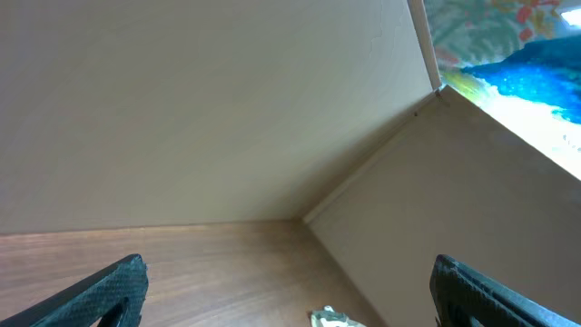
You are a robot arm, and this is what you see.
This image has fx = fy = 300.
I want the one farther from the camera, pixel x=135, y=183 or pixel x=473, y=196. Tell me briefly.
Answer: pixel x=473, y=196
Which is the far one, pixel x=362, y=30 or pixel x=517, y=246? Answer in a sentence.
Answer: Pixel x=517, y=246 is further away.
